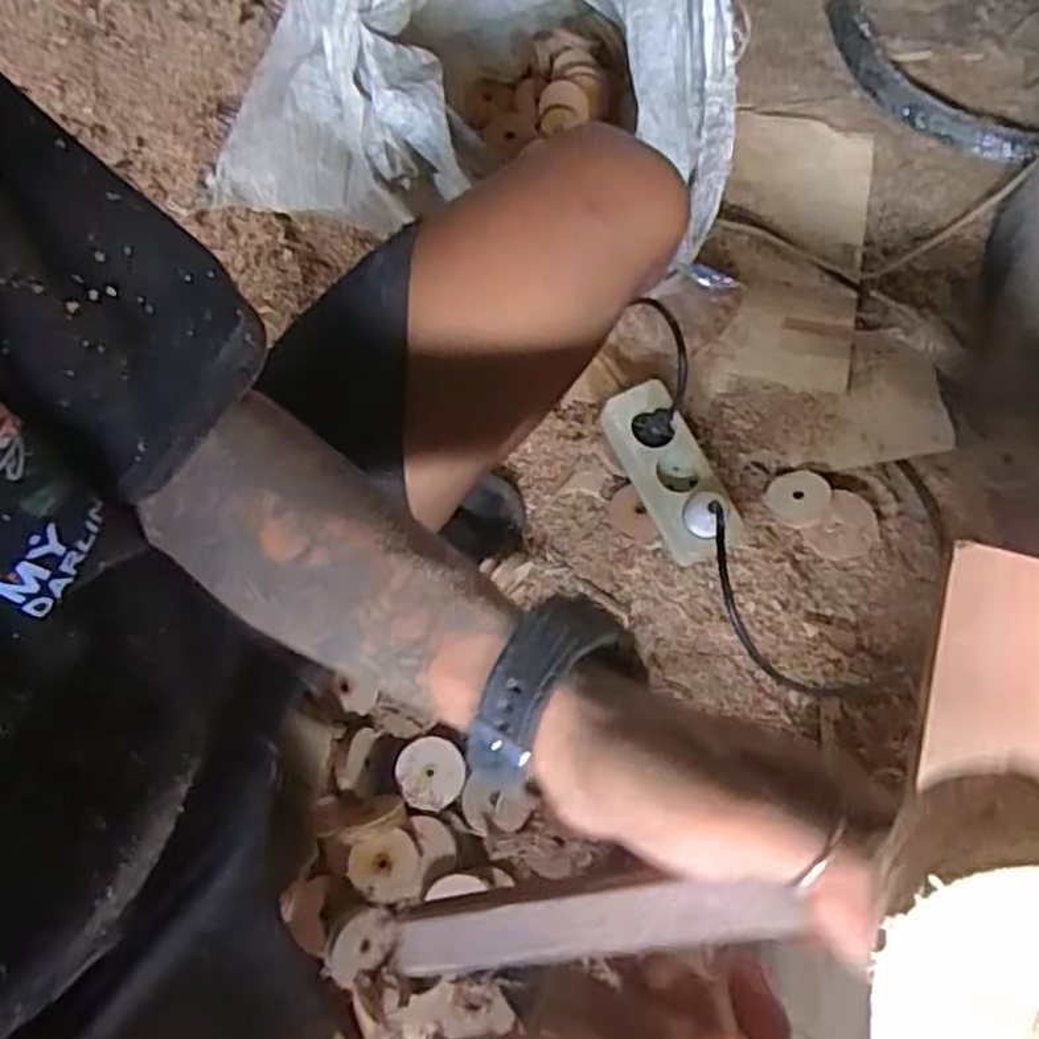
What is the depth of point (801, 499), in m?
0.716
